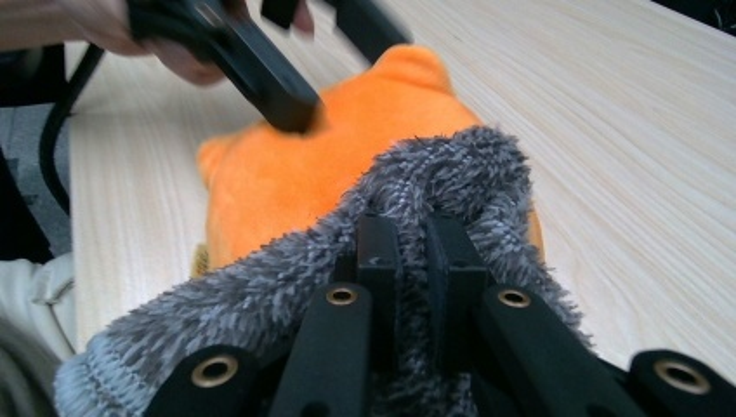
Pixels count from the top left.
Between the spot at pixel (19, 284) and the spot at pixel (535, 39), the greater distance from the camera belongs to the spot at pixel (535, 39).
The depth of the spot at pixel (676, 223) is 23 cm.
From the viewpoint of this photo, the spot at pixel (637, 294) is 20 cm away.
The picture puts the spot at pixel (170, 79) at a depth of 32 cm.
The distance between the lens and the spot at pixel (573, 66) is 35 cm.
